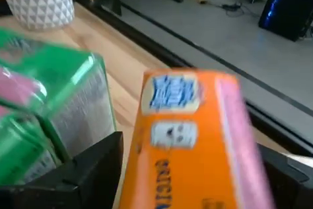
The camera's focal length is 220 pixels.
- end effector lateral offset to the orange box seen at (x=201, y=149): Right by 0.3 cm
